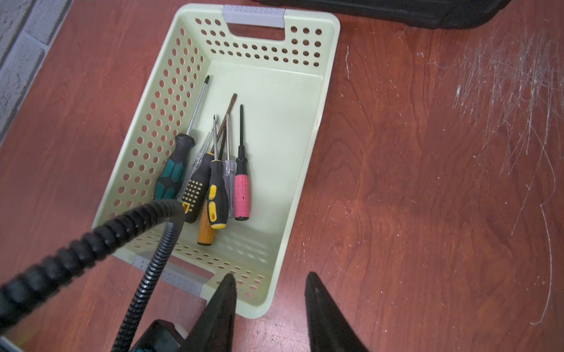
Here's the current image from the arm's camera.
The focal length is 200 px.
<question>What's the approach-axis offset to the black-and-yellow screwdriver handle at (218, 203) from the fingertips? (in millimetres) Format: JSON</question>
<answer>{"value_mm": 142}</answer>
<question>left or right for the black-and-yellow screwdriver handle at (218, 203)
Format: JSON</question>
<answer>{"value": "left"}</answer>
